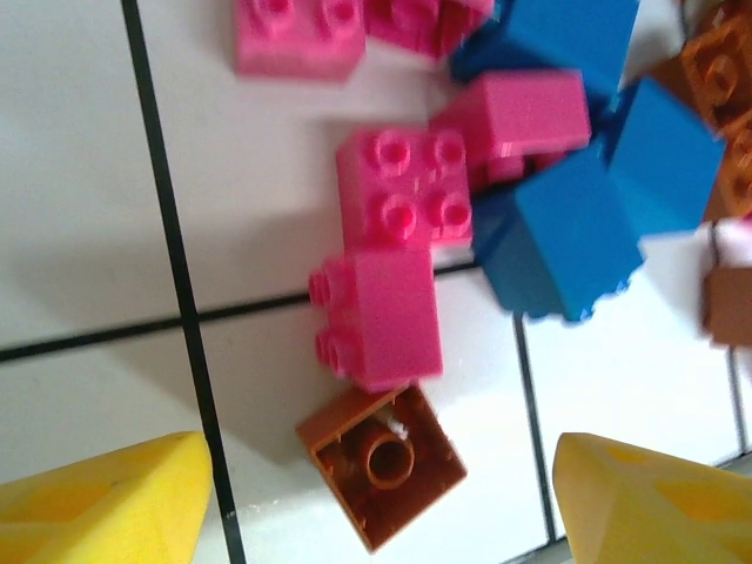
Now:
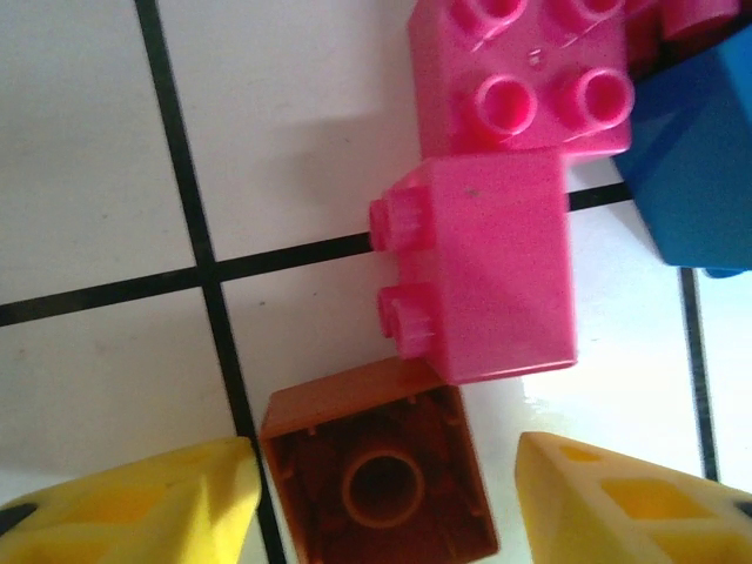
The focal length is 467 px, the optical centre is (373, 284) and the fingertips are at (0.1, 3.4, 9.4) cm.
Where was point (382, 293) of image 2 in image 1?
[319, 335]
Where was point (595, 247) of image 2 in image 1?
[459, 299]
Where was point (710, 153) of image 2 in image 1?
[519, 246]
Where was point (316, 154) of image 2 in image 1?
[271, 237]
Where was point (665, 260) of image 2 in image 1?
[503, 306]
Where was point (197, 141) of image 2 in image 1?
[185, 226]
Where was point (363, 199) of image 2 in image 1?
[304, 268]
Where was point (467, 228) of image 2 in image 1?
[377, 295]
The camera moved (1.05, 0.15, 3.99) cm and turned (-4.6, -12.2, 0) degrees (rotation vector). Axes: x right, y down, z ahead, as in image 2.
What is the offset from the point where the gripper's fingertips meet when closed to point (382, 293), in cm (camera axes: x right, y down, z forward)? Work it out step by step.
Match in image 1: (319, 335)
Lens distortion: small
Without the rotation = (319, 335) rotated by (4.6, 12.2, 0) degrees = (419, 297)
Shift in x = 419 - 382 = 37 px
Pixels from centre = 419 - 373 = 46 px
Depth = (focal length * move right - pixels from centre * move ahead) / shift = (467 * 1.05 - 46 * 3.99) / 37 = (490.35 - 183.54) / 37 = 306.81 / 37 = 8.3 cm
Right of the camera = (x - centre x) * depth / focal length = (382 - 373) * 8.3 / 467 = 0.2 cm
Down from the camera = (y - centre y) * depth / focal length = (293 - 284) * 8.3 / 467 = 0.2 cm
From the fingertips = (right, down, depth) - fingertips = (0.2, 0.2, 8.3) - (0.1, 3.4, 9.4) = (0.1, -3.2, -1.1) cm
Would closing now pinch that exact spot? no
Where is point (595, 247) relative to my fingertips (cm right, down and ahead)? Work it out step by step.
Match in image 1: (459, 299)
Lens distortion: small, but there's too little parallax to triangulate reliably
Depth ≈ 9.8 cm
Right of the camera = (x - centre x) * depth / focal length = (595 - 373) * 9.8 / 467 = 4.7 cm
Down from the camera = (y - centre y) * depth / focal length = (247 - 284) * 9.8 / 467 = -0.8 cm
From the fingertips = (right, down, depth) - fingertips = (4.7, -0.8, 9.8) - (0.1, 3.4, 9.4) = (4.6, -4.2, 0.4) cm
Would closing now pinch that exact spot? no
